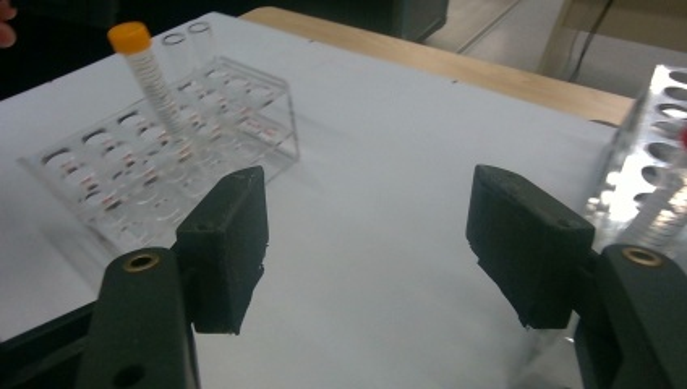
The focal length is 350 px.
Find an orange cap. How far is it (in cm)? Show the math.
Pixel: (127, 36)
Edges: (110, 44), (148, 31)
Size in pixels = √((148 - 110)² + (44 - 31)²) = 40 px
Actual size ≈ 2.3 cm
Distance = focal length × actual size / size in pixels = 350 × 2.3 / 40 = 20.1 cm
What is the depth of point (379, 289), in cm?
22.0
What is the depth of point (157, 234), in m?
0.218
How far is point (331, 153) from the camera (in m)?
0.308
